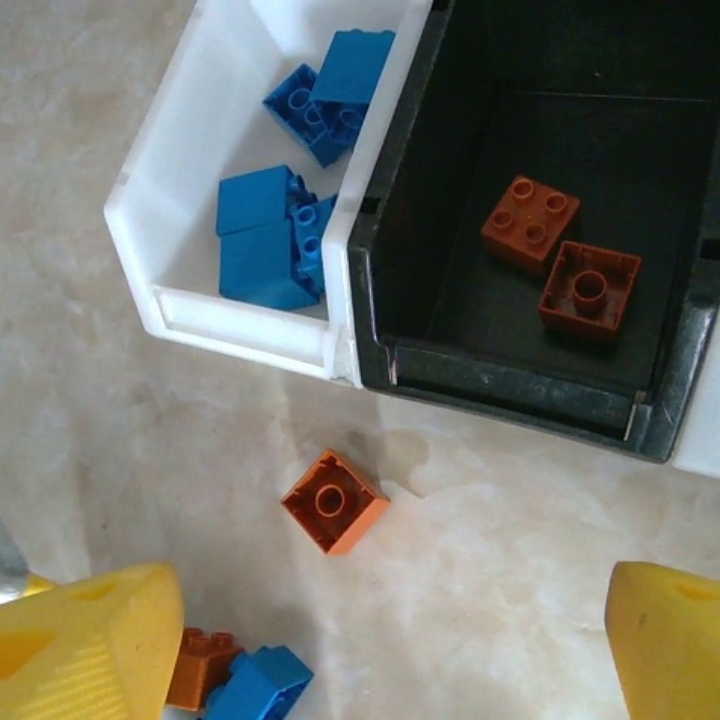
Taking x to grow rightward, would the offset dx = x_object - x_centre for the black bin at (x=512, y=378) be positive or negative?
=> positive
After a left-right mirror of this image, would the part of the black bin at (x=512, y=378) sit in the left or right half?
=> left
